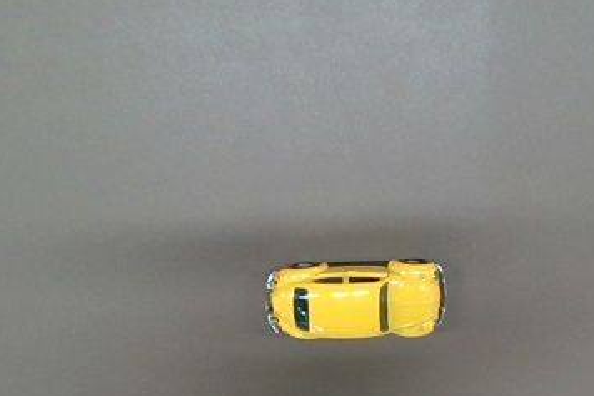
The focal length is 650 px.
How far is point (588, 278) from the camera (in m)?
0.419
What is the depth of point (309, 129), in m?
0.392
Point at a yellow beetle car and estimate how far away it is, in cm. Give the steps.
Pixel: (354, 298)
Endpoints: (265, 302), (444, 297)
Size in the image = √((444 - 265)² + (302 - 297)²) = 179 px
Physical size ≈ 11.0 cm
Depth = focal length · physical size / size in the image = 650 · 11.0 / 179 = 39.9 cm
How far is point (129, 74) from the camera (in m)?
0.381
